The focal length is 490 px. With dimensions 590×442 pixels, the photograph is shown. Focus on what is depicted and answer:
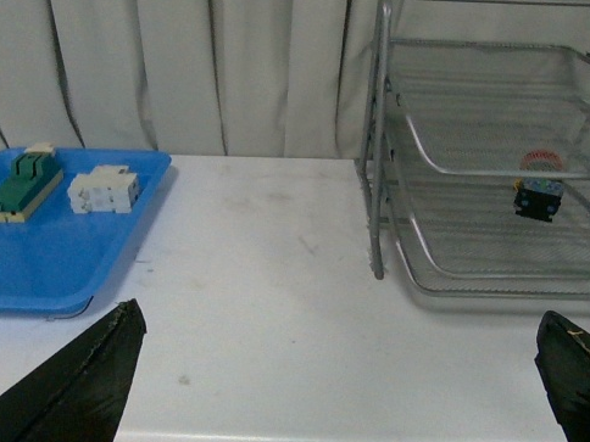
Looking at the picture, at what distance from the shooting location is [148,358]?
1.367ft

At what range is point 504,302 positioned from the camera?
0.487 metres

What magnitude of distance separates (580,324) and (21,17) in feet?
2.440

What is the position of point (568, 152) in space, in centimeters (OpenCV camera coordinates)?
(37.0, -9.2, 65.6)

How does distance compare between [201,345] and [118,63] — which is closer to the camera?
[201,345]

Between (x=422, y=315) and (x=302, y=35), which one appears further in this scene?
(x=302, y=35)

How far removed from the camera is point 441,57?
2.127 feet

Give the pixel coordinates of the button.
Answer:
[541, 161]

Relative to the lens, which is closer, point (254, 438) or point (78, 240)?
point (254, 438)

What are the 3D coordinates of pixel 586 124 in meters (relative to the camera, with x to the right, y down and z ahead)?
(0.373, -0.123, 0.618)

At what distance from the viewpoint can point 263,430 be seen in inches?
14.33

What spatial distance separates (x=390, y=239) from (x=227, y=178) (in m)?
0.257

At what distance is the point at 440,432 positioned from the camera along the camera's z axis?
0.366m

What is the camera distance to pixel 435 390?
1.308 feet

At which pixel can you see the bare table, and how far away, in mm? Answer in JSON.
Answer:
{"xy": [265, 308], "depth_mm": 472}

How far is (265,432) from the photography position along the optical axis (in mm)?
362

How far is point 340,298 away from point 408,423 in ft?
0.468

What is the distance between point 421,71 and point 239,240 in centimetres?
34.1

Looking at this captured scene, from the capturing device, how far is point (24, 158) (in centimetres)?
63.8
